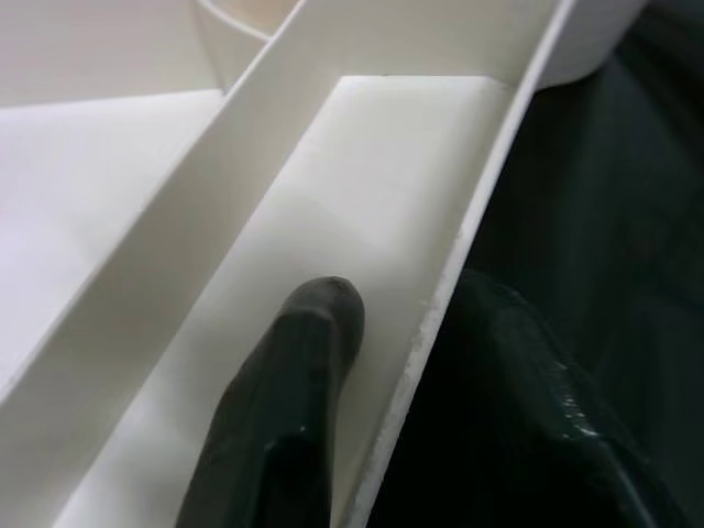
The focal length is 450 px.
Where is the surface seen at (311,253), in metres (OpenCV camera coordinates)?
(-0.014, -0.003, 0.137)

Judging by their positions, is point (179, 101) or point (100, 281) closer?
point (100, 281)

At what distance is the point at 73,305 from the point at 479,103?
0.133m

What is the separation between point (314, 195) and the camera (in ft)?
0.489

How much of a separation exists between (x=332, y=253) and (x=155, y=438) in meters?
0.071

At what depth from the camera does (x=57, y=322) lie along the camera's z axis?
95mm

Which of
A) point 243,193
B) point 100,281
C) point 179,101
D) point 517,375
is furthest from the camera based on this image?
point 179,101

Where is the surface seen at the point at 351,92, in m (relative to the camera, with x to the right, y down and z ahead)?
(-0.002, -0.064, 0.169)

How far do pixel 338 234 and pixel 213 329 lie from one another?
4.6cm

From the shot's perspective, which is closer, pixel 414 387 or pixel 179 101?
pixel 414 387

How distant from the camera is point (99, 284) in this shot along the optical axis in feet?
0.326

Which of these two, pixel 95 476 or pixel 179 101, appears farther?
pixel 179 101

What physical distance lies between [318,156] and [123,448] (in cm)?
10.7

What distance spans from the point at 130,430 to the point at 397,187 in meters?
0.105

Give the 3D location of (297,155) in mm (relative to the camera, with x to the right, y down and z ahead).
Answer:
(-21, -38, 159)

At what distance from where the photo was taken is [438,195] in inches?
5.43

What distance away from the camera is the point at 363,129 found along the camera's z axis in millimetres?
159

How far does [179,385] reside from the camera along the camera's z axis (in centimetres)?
12.5

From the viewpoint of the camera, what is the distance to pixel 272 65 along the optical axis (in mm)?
134

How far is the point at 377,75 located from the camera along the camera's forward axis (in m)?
0.170

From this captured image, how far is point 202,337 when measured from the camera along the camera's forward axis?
0.130 m

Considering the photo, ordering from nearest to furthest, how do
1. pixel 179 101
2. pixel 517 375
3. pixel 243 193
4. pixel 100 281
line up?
pixel 517 375, pixel 100 281, pixel 243 193, pixel 179 101
